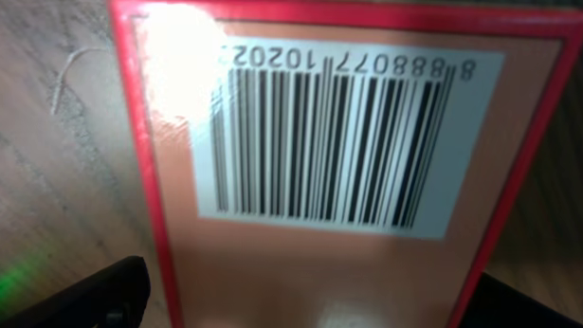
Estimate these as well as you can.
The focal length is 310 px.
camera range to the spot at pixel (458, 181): 4.4 centimeters
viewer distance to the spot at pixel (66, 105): 8.9 centimeters
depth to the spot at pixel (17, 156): 9.8 centimeters
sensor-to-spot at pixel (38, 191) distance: 10.3 centimeters
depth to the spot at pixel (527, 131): 4.1 centimeters
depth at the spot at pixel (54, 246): 11.5 centimeters
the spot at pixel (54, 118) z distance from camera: 9.1 centimeters
